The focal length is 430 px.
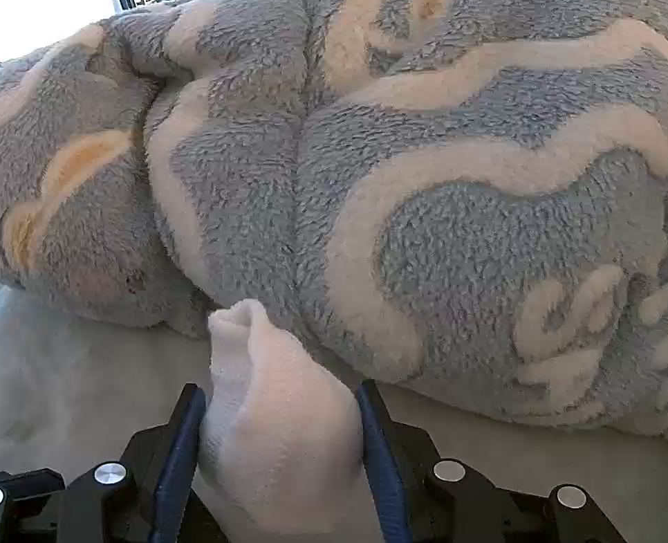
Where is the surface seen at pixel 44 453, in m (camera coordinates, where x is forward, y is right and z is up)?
(0.167, -0.146, -0.095)

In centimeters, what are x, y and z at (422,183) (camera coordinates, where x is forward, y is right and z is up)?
(14.0, 3.0, 2.9)

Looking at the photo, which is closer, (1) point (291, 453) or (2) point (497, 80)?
(1) point (291, 453)

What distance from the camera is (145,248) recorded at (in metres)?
0.176

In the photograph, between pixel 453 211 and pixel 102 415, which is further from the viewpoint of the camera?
pixel 102 415

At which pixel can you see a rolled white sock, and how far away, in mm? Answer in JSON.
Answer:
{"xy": [281, 438], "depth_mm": 89}

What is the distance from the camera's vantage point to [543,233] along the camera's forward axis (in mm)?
129

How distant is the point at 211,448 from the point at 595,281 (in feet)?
0.441

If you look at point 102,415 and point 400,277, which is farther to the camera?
point 102,415

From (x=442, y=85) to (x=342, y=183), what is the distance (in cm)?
5.7

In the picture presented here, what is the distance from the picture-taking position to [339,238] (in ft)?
0.474

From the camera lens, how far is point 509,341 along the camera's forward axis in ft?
0.453

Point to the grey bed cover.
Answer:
(617, 497)

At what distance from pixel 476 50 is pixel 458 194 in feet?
0.220

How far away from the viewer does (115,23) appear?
0.528 ft

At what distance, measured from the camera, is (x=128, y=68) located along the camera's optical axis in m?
0.172

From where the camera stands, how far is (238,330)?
0.098 meters

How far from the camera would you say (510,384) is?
0.490 feet

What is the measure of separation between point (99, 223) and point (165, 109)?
58mm
